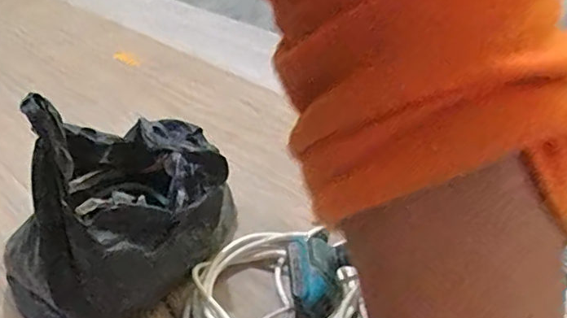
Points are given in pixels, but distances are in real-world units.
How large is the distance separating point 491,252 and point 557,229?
0.069 feet

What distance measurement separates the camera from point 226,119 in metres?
1.364

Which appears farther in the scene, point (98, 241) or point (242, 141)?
point (242, 141)

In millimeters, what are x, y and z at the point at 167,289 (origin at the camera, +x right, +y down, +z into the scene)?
(-178, 199, 830)

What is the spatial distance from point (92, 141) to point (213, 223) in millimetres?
236

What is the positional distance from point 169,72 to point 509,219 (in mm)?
1553

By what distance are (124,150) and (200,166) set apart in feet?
0.480

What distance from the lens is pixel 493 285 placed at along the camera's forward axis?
0.155 meters

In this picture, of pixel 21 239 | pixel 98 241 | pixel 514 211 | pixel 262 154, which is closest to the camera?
pixel 514 211

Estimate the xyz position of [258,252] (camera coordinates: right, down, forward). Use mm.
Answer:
(-42, 151, 891)

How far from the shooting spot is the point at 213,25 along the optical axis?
1.916m

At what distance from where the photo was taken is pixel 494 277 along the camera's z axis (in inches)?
6.10

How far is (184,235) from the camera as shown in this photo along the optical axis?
840mm

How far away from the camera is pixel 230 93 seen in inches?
57.44

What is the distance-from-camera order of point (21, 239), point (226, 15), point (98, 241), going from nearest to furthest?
1. point (98, 241)
2. point (21, 239)
3. point (226, 15)

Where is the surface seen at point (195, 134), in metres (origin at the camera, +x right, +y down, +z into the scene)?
(-0.139, -0.039, 0.856)

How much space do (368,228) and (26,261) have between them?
69.2 cm

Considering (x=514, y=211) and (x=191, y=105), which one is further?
(x=191, y=105)

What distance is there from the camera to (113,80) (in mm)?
1570

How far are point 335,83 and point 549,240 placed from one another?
2.93 inches

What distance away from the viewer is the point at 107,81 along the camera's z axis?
5.126 feet

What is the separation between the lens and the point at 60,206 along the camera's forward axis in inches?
26.32

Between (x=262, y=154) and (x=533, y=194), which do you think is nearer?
(x=533, y=194)
